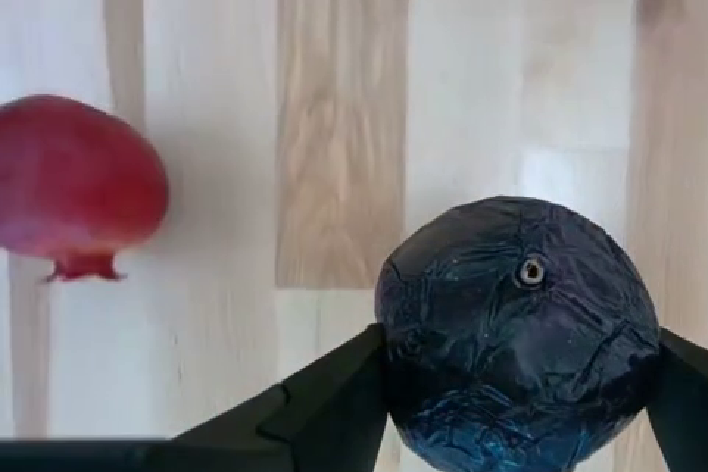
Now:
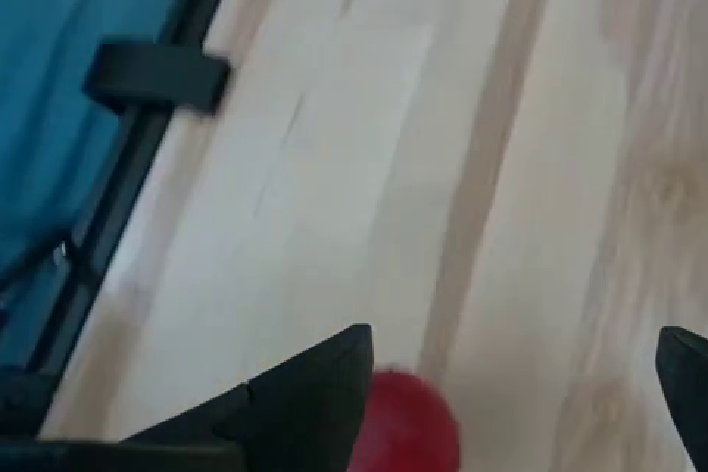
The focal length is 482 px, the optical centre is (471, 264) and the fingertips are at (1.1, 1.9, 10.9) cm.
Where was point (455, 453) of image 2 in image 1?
[161, 181]
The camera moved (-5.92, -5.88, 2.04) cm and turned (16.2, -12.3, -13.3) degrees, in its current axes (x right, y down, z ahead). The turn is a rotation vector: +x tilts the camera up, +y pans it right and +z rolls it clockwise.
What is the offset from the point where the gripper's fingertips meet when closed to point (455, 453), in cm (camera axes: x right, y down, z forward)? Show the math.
In image 1: (161, 181)
Lens distortion: small
Without the rotation = (161, 181) rotated by (-16.2, 12.3, 13.3) degrees = (305, 269)
Shift in y = 269 - 453 = -184 px
Pixels from centre = 269 - 264 = 5 px
Depth = (focal length * move down - pixels from centre * move ahead) / shift = (482 * (-5.88) - 5 * 2.04) / (-184) = (-2834.16 - 10.2) / (-184) = -2844.36 / (-184) = 15.5 cm
Right of the camera = (x - centre x) * depth / focal length = (455 - 471) * 15.5 / 482 = -0.5 cm
Down from the camera = (y - centre y) * depth / focal length = (453 - 264) * 15.5 / 482 = 6.1 cm
From the fingertips = (right, down, depth) - fingertips = (-0.5, 6.1, 15.5) - (1.1, 1.9, 10.9) = (-1.6, 4.2, 4.6) cm
Between the fingers? no
